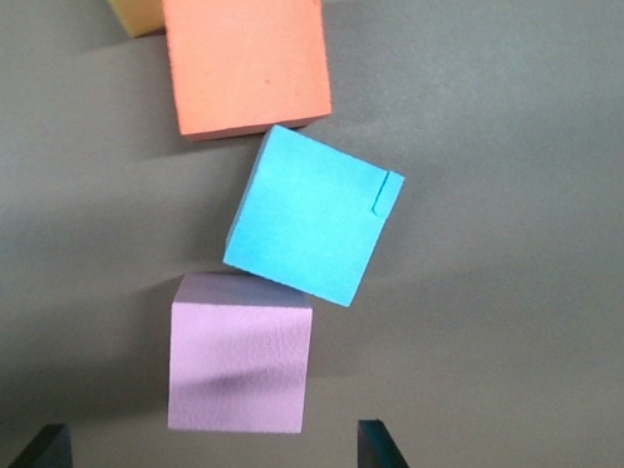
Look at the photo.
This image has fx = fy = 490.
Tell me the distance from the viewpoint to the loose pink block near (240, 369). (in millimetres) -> 212 millimetres
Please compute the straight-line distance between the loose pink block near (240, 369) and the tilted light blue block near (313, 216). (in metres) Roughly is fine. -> 0.07 metres
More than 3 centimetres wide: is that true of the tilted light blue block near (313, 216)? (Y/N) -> Y
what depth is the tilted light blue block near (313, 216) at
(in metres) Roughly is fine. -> 0.20 metres
